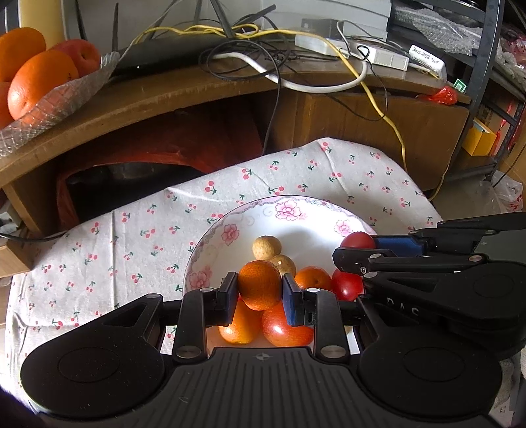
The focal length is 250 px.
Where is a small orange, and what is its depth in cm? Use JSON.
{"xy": [258, 278], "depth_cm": 14.0}
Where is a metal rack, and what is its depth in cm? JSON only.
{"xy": [464, 165], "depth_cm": 64.0}
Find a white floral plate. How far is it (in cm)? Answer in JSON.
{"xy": [309, 226], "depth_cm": 24.7}
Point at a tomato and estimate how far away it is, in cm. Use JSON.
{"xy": [358, 239], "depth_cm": 17.3}
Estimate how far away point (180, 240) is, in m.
0.25
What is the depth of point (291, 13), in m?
0.42
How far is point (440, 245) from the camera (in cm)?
13.6
